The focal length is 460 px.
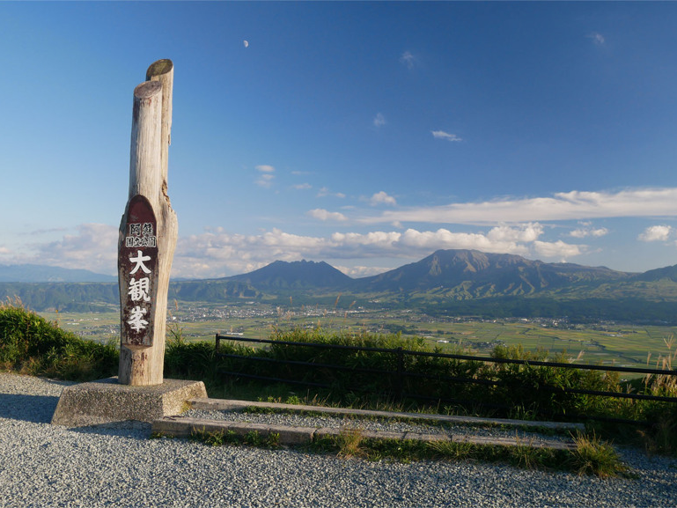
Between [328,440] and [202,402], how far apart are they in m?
2.09

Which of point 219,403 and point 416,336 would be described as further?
point 416,336

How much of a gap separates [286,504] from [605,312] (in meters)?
83.5

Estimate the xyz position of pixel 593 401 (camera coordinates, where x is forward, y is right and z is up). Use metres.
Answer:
(6.16, 3.37, -1.95)

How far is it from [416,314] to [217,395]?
49887 millimetres

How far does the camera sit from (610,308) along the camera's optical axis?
78.6 m

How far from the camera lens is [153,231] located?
614 centimetres

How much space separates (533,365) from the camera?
621 cm

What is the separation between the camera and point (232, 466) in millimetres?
4169

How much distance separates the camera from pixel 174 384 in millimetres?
6123

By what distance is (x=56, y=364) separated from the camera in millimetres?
8531

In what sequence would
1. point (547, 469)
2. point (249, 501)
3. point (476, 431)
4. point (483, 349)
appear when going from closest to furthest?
point (249, 501), point (547, 469), point (476, 431), point (483, 349)

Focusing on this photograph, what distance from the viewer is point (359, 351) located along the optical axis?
24.0 feet

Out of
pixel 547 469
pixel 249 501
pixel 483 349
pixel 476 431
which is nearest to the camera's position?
pixel 249 501

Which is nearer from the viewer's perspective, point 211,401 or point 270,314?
point 211,401

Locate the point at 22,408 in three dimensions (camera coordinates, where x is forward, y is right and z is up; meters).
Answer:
(6.31, -4.49, -2.19)

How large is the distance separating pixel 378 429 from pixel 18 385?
6468 mm

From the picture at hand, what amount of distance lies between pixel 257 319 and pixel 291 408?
162 inches

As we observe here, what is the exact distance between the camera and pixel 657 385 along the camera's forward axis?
616 centimetres

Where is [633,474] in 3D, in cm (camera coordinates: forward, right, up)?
(420, 265, -199)

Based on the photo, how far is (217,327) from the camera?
18.6m

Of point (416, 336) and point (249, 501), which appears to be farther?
point (416, 336)

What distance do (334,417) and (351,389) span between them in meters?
1.63
